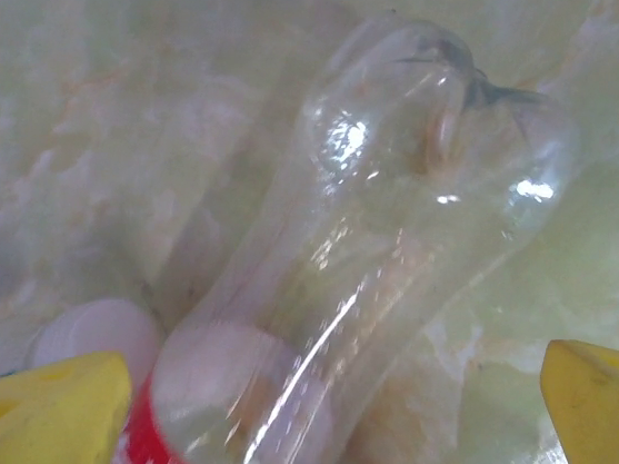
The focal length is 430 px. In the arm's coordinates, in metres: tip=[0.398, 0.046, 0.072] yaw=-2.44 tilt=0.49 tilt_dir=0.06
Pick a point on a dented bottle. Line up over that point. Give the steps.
Dented bottle: at (390, 219)
Going straight down, the gripper lands at: (399, 283)
Error right in the picture ≈ -0.002 m
Error up in the picture ≈ 0.021 m
Picture right, in the arm's axes = (cos(yaw), sin(yaw)) = (cos(-2.44), sin(-2.44)) = (-0.764, -0.645)
Picture up, in the arm's axes = (-sin(yaw), cos(yaw)) = (0.645, -0.764)
Move = error right · picture right + error up · picture up = -0.002 · (-0.764, -0.645) + 0.021 · (0.645, -0.764) = (0.015, -0.015) m
Target = tip + move = (0.398, 0.046) + (0.015, -0.015) = (0.413, 0.031) m
Distance to move = √(0.015² + (-0.015)²) = 0.021 m
Lined up already (within 0.02 m)? 0.021 ≥ 0.02, so no
